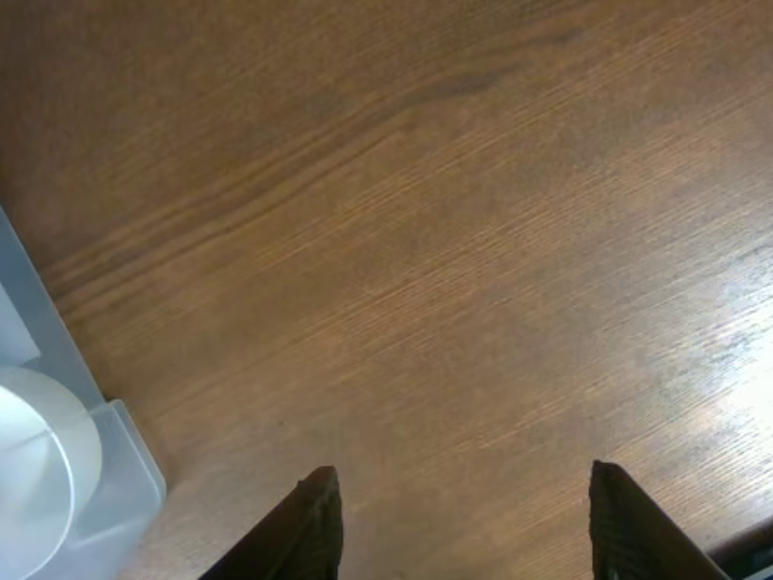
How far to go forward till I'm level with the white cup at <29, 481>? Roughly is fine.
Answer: 17 cm
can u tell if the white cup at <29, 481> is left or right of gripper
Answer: left
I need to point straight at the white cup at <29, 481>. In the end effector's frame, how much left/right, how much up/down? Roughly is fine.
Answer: left by 23 cm, then down by 16 cm
